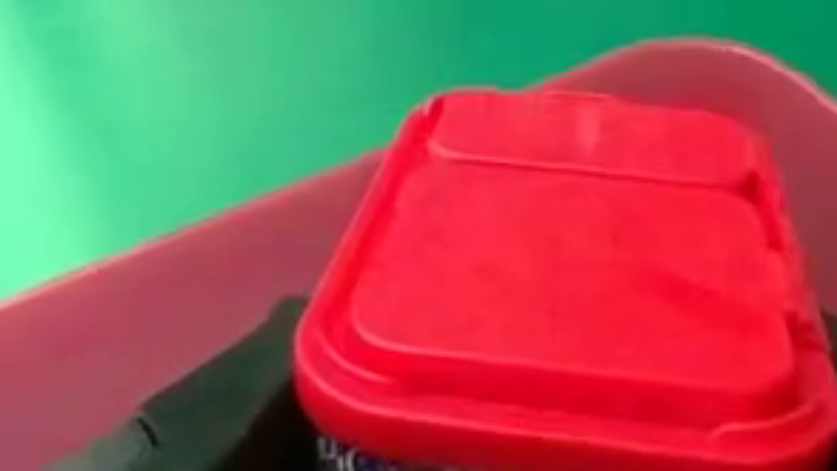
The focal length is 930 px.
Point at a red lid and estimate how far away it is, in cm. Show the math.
Position in the image: (561, 332)
Edge pixels: (335, 256), (822, 323)
Size in the image = √((822 - 335)² + (323 - 256)²) = 492 px
Real size ≈ 4.2 cm
Depth = focal length · real size / size in the image = 930 · 4.2 / 492 = 7.9 cm
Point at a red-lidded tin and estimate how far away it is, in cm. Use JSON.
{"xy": [575, 401], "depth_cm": 7.1}
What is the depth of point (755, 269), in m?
0.081
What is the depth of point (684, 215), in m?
0.087
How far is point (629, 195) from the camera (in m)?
0.089
